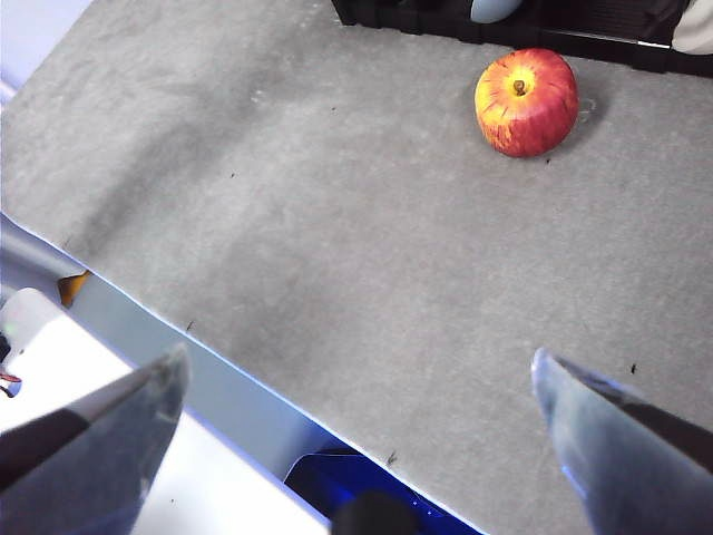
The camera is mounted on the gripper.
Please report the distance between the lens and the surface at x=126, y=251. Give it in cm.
51.8 cm.
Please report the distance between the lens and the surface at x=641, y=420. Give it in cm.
9.5 cm.
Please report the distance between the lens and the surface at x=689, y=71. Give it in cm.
36.9 cm.
